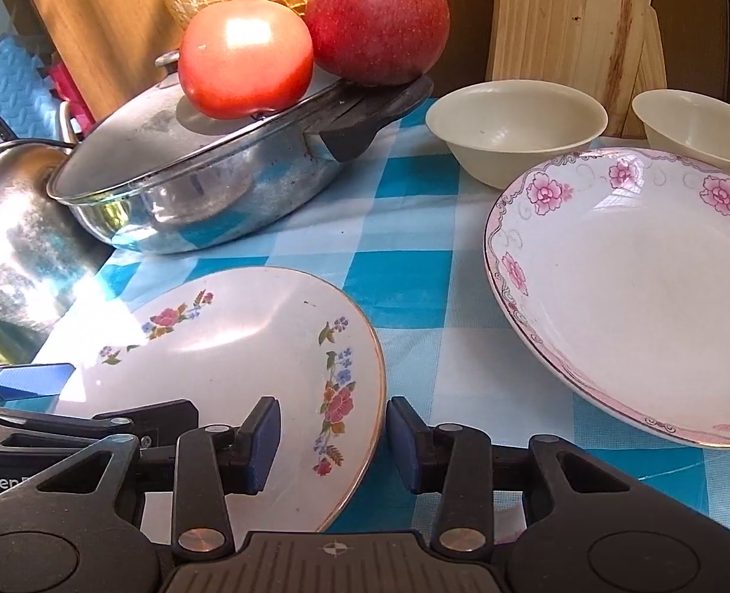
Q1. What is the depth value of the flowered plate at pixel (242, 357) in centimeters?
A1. Around 17.8 cm.

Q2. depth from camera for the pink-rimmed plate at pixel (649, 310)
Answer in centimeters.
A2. Around 16.7 cm.

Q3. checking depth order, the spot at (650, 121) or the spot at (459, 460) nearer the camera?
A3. The spot at (459, 460).

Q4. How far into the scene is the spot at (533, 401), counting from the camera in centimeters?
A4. Around 15.9 cm.

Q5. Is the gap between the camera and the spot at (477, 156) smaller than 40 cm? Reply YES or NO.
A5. YES.

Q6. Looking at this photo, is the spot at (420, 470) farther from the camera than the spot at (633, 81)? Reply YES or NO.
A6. NO.

